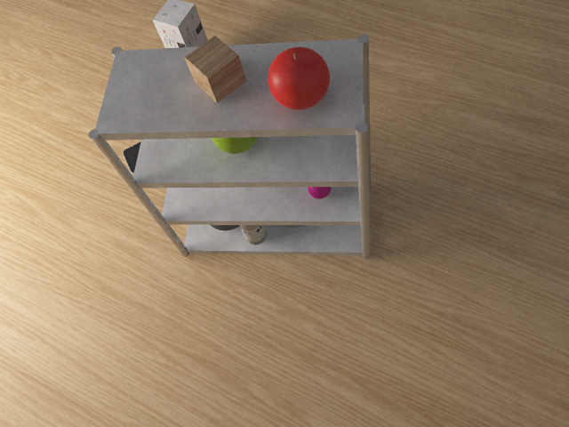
Could you tell me how far apart point <388, 83> and the block @ <216, 68> really are (meters)? No need to be exact.

0.7 meters

What's farther from the viewpoint: the block @ <216, 68> or point <540, 377>?

point <540, 377>

Find the real distance, not the image one, between point <148, 33> and point <540, 377>. Give it in meters. No need to be exact.

1.3 meters

Check: point <155, 196> nearer than 0.5 meters to camera? (yes/no)

no

